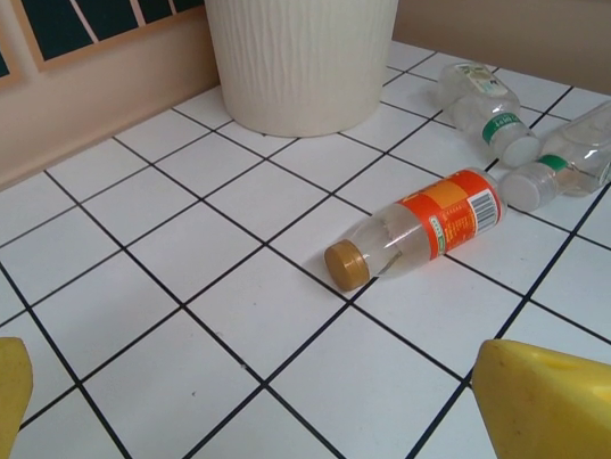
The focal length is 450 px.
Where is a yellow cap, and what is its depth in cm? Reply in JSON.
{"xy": [344, 257], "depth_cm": 35.9}
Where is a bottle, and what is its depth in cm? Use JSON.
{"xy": [437, 218], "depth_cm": 36.4}
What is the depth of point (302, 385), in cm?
32.4
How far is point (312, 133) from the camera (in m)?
0.564
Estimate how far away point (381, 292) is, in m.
0.380
